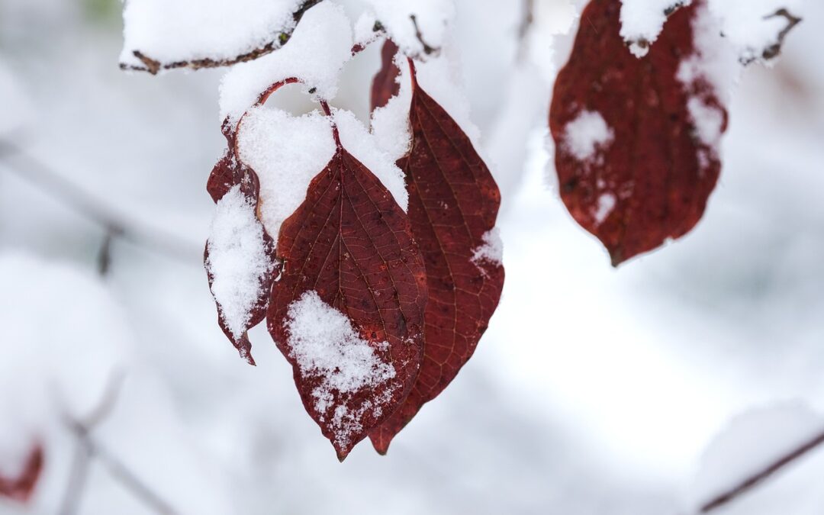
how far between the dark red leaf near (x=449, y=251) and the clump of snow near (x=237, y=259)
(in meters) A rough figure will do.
0.04 meters
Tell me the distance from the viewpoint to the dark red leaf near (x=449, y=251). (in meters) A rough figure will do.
Roughly 0.15 meters.
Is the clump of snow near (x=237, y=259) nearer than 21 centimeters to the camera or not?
yes
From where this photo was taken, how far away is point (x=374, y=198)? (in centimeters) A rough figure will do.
Around 14 centimeters.
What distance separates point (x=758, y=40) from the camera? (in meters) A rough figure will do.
Somewhere near 0.14 meters.
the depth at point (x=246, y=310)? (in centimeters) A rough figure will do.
The depth is 14 centimeters.
